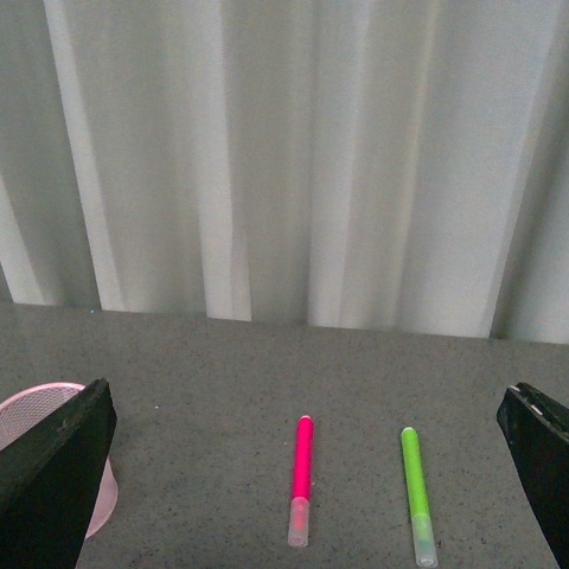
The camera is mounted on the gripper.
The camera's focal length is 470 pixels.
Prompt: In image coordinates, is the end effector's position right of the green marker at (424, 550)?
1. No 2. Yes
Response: 1.

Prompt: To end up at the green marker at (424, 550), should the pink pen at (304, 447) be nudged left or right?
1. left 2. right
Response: 2.

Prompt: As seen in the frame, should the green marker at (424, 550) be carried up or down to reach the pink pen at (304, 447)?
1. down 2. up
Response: 2.

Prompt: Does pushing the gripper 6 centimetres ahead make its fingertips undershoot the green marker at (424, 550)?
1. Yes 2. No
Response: 1.

